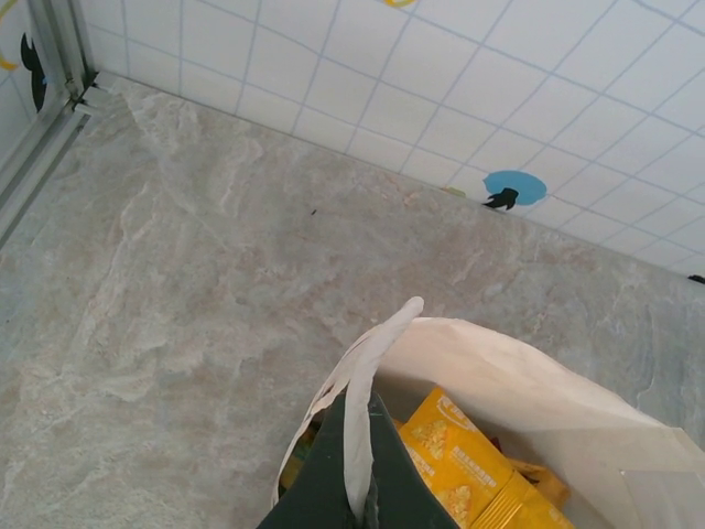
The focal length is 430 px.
real distance the spot at pixel (52, 327) to the spot at pixel (219, 182) (centimeters) = 22
range to the spot at pixel (672, 482) (centimeters) = 20
depth to the spot at pixel (396, 435) (centimeters) = 7
the spot at pixel (116, 206) depth from viewpoint (centimeters) = 43
the spot at pixel (219, 182) depth estimate (centimeters) = 48
the spot at pixel (311, 66) depth value (centimeters) = 48
farther one between the spot at pixel (593, 270) and the spot at pixel (52, 327) = spot at pixel (593, 270)
